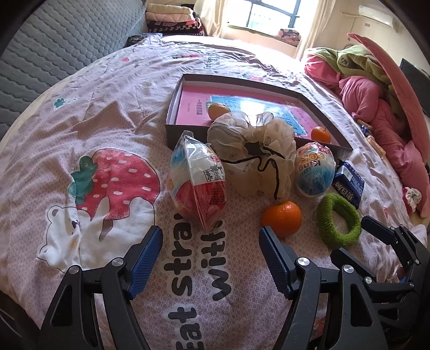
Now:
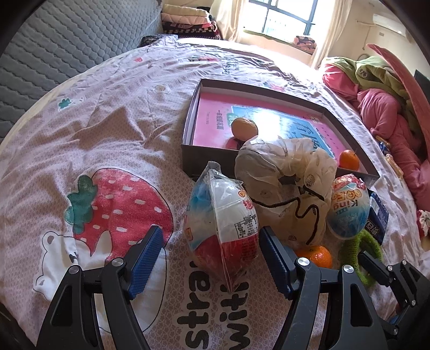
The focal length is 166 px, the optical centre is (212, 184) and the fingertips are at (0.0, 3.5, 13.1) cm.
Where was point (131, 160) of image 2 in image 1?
[124, 142]
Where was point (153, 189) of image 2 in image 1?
[143, 160]
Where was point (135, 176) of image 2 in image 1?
[128, 153]
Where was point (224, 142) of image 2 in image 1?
[202, 124]
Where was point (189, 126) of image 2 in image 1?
[172, 113]
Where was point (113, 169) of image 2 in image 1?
[110, 149]
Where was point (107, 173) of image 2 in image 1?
[105, 152]
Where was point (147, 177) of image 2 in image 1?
[138, 153]
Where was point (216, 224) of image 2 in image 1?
[189, 170]
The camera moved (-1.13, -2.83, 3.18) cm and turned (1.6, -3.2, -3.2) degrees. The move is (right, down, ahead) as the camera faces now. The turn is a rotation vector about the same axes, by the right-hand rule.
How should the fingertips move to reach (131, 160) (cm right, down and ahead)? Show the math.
Same point in image 1: (124, 142)
Lens distortion: too large to triangulate
Depth by eye ≈ 16.1 cm
Right of the camera ≈ -8.6 cm
Down from the camera ≈ -2.6 cm
Offset = (right, down, depth) - fingertips = (-8.6, -2.6, 16.1) - (0.0, 3.5, 13.1) = (-8.6, -6.1, 3.0) cm
If I closed now, would that point be between the fingertips? no
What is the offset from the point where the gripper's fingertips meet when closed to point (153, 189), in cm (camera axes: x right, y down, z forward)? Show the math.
Same point in image 1: (143, 160)
Lens distortion: too large to triangulate
Depth by eye ≈ 13.9 cm
Right of the camera ≈ -5.1 cm
Down from the camera ≈ 0.4 cm
Offset = (right, down, depth) - fingertips = (-5.1, 0.4, 13.9) - (0.0, 3.5, 13.1) = (-5.1, -3.1, 0.8) cm
If I closed now, would that point be between the fingertips? no
